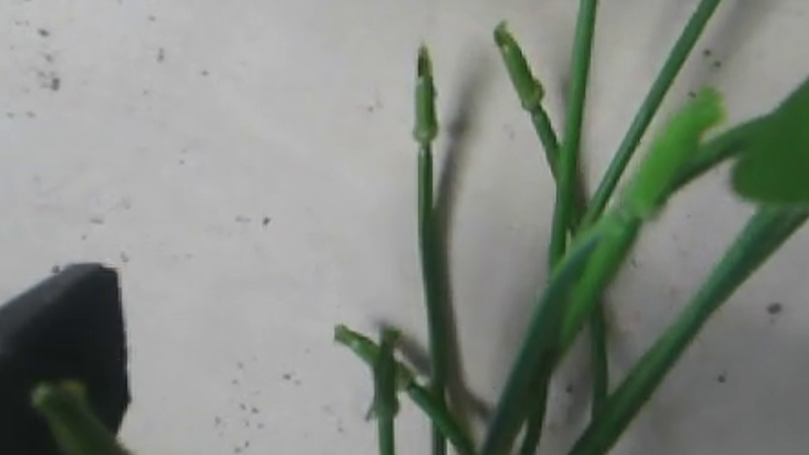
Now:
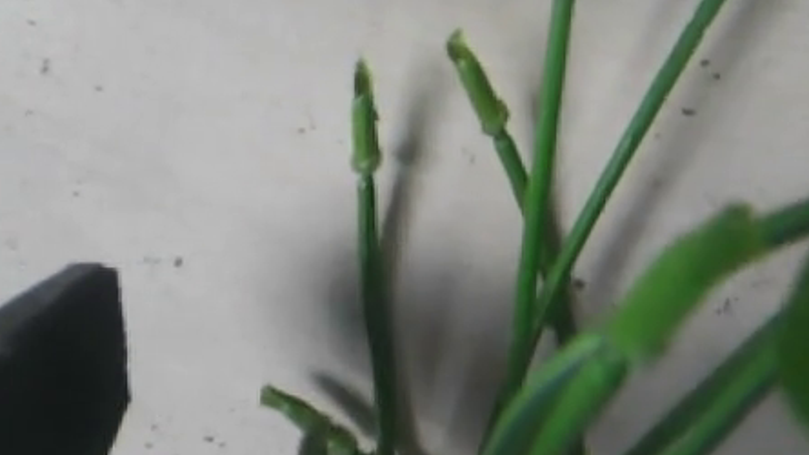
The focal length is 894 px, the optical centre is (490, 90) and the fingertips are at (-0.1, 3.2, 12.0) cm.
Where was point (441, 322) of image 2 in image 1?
[486, 274]
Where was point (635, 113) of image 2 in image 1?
[649, 92]
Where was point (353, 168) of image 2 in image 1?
[414, 138]
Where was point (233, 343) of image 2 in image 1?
[310, 290]
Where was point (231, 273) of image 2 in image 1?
[310, 231]
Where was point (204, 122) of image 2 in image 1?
[290, 101]
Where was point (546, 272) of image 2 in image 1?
[574, 229]
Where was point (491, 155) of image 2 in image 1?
[529, 128]
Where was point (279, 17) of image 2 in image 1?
[354, 12]
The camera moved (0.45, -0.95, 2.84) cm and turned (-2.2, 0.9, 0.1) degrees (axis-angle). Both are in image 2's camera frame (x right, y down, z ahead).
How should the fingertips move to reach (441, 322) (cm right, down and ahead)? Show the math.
Match in image 1: (486, 274)
Lens distortion: small
Corrected for the turn = (486, 274) rotated by (2.2, -0.9, -0.1) degrees = (472, 239)
Shift in y = 239 - 322 = -83 px
Pixels from centre = 239 - 90 = 149 px
Depth = (focal length · move down - pixels from centre · move ahead) / shift = (894 · (-0.95) - 149 · 2.84) / (-83) = (-849.3 - 423.16) / (-83) = -1272.46 / (-83) = 15.3 cm
Right of the camera = (x - centre x) · depth / focal length = (441 - 490) · 15.3 / 894 = -0.8 cm
Down from the camera = (y - centre y) · depth / focal length = (322 - 90) · 15.3 / 894 = 4.0 cm
Offset = (right, down, depth) - fingertips = (-0.8, 4.0, 15.3) - (-0.1, 3.2, 12.0) = (-0.7, 0.8, 3.3) cm
Is that point where the fingertips would close? no
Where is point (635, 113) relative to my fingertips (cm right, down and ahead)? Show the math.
Match in image 1: (649, 92)
Lens distortion: small
Corrected for the turn = (649, 92) rotated by (2.2, -0.9, -0.1) degrees = (635, 57)
Shift in y = 57 - 113 = -56 px
Pixels from centre = 57 - 90 = -33 px
Depth = (focal length · move down - pixels from centre · move ahead) / shift = (894 · (-0.95) - (-33) · 2.84) / (-56) = (-849.3 - (-93.72)) / (-56) = -755.58 / (-56) = 13.5 cm
Right of the camera = (x - centre x) · depth / focal length = (635 - 490) · 13.5 / 894 = 2.2 cm
Down from the camera = (y - centre y) · depth / focal length = (113 - 90) · 13.5 / 894 = 0.3 cm
Offset = (right, down, depth) - fingertips = (2.2, 0.3, 13.5) - (-0.1, 3.2, 12.0) = (2.3, -2.9, 1.5) cm
Is that point where the fingertips would close? no
